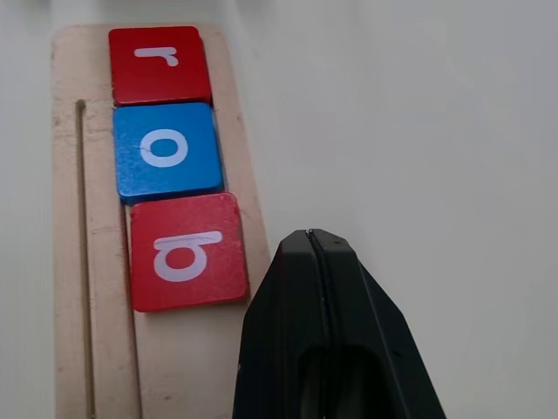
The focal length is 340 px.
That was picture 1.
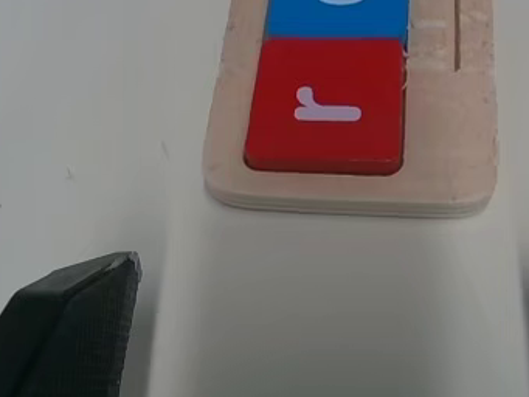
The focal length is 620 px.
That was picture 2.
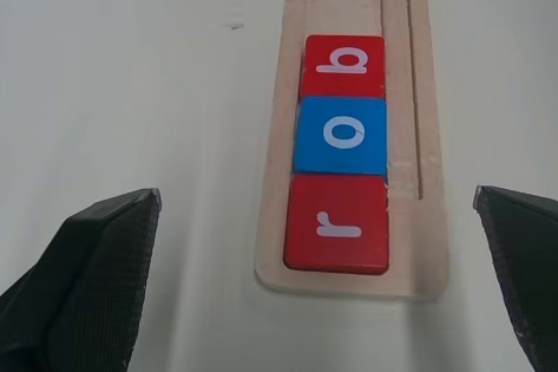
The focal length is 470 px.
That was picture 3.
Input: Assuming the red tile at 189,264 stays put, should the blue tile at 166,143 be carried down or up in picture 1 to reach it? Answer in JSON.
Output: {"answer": "down"}
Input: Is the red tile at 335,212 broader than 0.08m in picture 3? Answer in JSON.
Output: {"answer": false}
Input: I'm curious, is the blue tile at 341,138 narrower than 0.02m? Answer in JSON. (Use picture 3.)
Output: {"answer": false}
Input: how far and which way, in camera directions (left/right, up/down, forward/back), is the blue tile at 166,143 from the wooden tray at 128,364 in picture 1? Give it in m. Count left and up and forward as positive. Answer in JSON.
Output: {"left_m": -0.01, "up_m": 0.06, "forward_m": 0.02}
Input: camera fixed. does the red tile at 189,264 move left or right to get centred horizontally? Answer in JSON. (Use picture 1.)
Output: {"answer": "right"}
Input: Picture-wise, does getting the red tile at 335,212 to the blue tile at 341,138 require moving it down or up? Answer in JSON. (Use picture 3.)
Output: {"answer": "up"}
